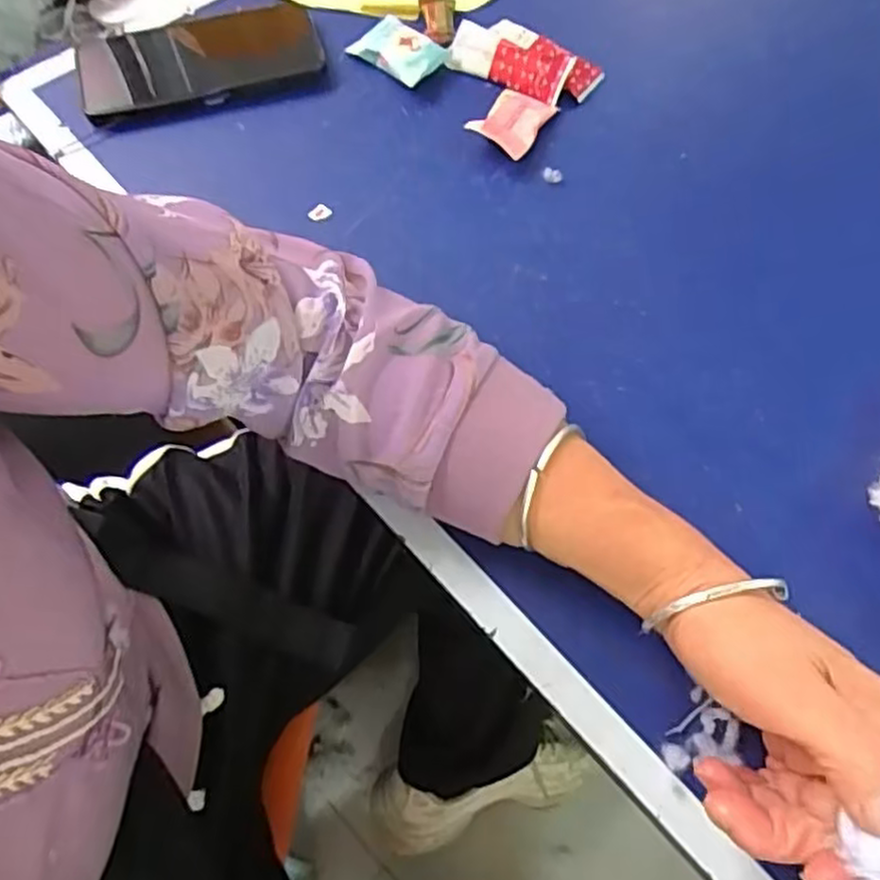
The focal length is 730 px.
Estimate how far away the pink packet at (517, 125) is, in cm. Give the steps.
Opposite edges: (552, 104), (513, 161)
True size ≈ 4.8 cm
Apparent size = √((552 − 513)² + (161 − 104)²) = 69 px
Depth = focal length × true size / apparent size = 730 × 4.8 / 69 = 50.8 cm
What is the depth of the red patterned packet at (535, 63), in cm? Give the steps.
Opposite edges: (455, 35), (596, 88)
True size ≈ 11.2 cm
Apparent size = √((596 − 455)² + (88 − 35)²) = 151 px
Depth = focal length × true size / apparent size = 730 × 11.2 / 151 = 54.1 cm
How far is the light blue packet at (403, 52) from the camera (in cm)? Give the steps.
Opposite edges: (346, 49), (448, 59)
True size ≈ 7.5 cm
Apparent size = √((448 − 346)² + (59 − 49)²) = 102 px
Depth = focal length × true size / apparent size = 730 × 7.5 / 102 = 53.7 cm
